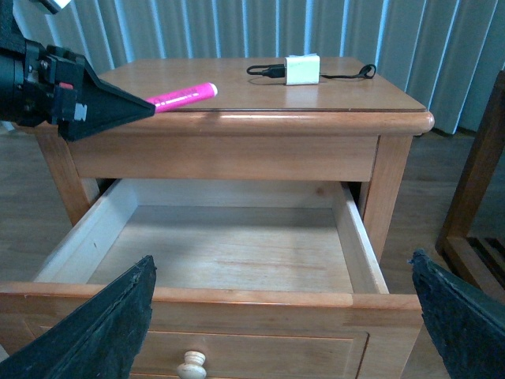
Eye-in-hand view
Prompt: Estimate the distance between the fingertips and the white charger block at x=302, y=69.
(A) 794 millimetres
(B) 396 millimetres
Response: (B) 396 millimetres

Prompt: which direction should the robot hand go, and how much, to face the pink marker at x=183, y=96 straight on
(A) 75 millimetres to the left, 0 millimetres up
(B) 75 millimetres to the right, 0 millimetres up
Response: (A) 75 millimetres to the left, 0 millimetres up

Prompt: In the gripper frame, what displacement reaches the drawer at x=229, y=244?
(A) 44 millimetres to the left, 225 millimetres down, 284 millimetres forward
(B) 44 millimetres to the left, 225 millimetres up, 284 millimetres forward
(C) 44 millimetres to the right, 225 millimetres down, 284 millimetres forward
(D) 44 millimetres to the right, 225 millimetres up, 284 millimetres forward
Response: (A) 44 millimetres to the left, 225 millimetres down, 284 millimetres forward

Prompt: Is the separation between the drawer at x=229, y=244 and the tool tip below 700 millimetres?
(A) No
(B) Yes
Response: (B) Yes

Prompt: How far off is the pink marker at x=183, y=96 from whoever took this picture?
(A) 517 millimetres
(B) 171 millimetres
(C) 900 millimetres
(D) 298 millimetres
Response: (D) 298 millimetres

